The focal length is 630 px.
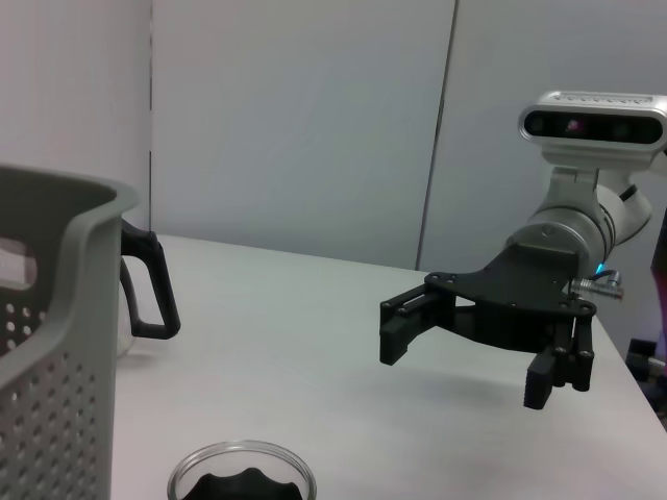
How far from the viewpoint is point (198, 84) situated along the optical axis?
0.847m

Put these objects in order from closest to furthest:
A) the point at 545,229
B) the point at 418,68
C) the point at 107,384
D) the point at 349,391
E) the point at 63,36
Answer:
the point at 107,384 → the point at 545,229 → the point at 349,391 → the point at 63,36 → the point at 418,68

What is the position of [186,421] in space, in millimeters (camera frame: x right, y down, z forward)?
(-101, 120, 458)

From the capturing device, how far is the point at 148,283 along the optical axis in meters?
0.689

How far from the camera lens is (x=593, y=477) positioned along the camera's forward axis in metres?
0.439

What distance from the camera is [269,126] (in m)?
0.852

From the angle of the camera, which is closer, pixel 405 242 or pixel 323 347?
pixel 323 347

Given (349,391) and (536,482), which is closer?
(536,482)

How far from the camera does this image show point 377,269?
32.27 inches

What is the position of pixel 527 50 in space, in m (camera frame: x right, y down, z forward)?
(0.246, -0.250, 0.784)

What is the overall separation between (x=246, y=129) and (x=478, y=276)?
22.04 inches

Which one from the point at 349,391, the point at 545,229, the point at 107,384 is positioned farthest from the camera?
the point at 349,391

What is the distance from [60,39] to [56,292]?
50.8cm

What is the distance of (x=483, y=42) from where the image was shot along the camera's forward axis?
78.8 cm

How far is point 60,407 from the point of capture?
245mm

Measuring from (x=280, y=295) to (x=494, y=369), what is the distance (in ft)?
0.804

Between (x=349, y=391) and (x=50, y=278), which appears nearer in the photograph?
(x=50, y=278)

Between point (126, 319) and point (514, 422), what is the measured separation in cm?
35.3

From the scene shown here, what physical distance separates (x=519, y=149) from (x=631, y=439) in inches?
16.96

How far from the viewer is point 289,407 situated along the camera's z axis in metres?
0.487

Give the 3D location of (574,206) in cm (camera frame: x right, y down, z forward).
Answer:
(16.5, -3.2, 42.6)

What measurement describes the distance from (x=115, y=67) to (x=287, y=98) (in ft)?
0.703

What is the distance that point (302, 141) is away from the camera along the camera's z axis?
2.796 feet
